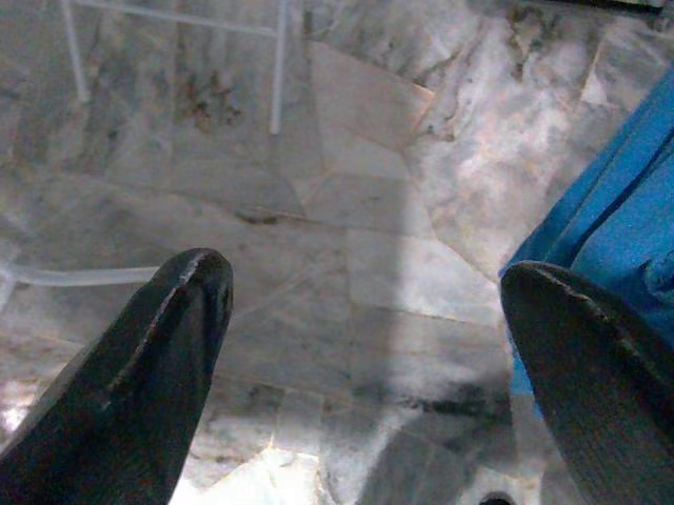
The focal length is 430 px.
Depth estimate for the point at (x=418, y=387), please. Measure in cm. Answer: 69.8 centimeters
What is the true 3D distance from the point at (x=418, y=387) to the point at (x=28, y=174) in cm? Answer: 83.3 centimeters
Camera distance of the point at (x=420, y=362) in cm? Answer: 71.7 centimeters
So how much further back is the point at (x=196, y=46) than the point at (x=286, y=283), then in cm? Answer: 23.2 centimeters
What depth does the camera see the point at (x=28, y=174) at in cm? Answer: 82.4 centimeters
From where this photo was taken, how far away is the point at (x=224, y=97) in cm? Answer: 92.7 centimeters
